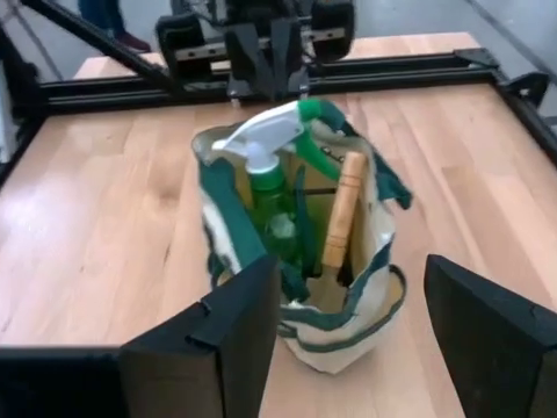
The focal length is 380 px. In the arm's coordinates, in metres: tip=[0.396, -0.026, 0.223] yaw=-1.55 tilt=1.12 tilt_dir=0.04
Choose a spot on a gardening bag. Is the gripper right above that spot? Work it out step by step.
Gardening bag: at (330, 334)
Spot straight below the gripper: below the picture
Gap right in the picture ≈ -0.010 m
Gap up in the picture ≈ 0.038 m
Picture right, in the arm's axes = (cos(yaw), sin(yaw)) = (cos(-1.55), sin(-1.55)) = (0.021, -1.000)
Picture up, in the arm's axes = (-sin(yaw), cos(yaw)) = (1.000, 0.021)
Move = gap right × picture right + gap up × picture up = -0.010 × (0.021, -1.000) + 0.038 × (1.000, 0.021) = (0.038, 0.011) m
Target = tip + move = (0.396, -0.026) + (0.038, 0.011) = (0.434, -0.015) m
Distance to move = √(0.038² + 0.011²) = 0.040 m
Lined up (within 0.02 m)? 0.040 ≥ 0.02, so no
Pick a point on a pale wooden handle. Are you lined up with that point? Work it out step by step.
Pale wooden handle: at (351, 175)
Spot straight below the gripper: below the picture
Gap right in the picture ≈ 0.007 m
Gap up in the picture ≈ 0.159 m
Picture right, in the arm's axes = (cos(yaw), sin(yaw)) = (cos(-1.55), sin(-1.55)) = (0.021, -1.000)
Picture up, in the arm's axes = (-sin(yaw), cos(yaw)) = (1.000, 0.021)
Move = gap right × picture right + gap up × picture up = 0.007 × (0.021, -1.000) + 0.159 × (1.000, 0.021) = (0.159, -0.004) m
Target = tip + move = (0.396, -0.026) + (0.159, -0.004) = (0.555, -0.030) m
Distance to move = √(0.159² + (-0.004)²) = 0.159 m
Lined up (within 0.02 m)? 0.159 ≥ 0.02, so no
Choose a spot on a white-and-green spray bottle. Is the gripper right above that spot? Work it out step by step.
White-and-green spray bottle: at (275, 131)
Spot straight below the gripper: below the picture
Gap right in the picture ≈ -0.048 m
Gap up in the picture ≈ 0.173 m
Picture right, in the arm's axes = (cos(yaw), sin(yaw)) = (cos(-1.55), sin(-1.55)) = (0.021, -1.000)
Picture up, in the arm's axes = (-sin(yaw), cos(yaw)) = (1.000, 0.021)
Move = gap right × picture right + gap up × picture up = -0.048 × (0.021, -1.000) + 0.173 × (1.000, 0.021) = (0.172, 0.052) m
Target = tip + move = (0.396, -0.026) + (0.172, 0.052) = (0.568, 0.026) m
Distance to move = √(0.172² + 0.052²) = 0.180 m
Lined up (within 0.02 m)? 0.180 ≥ 0.02, so no
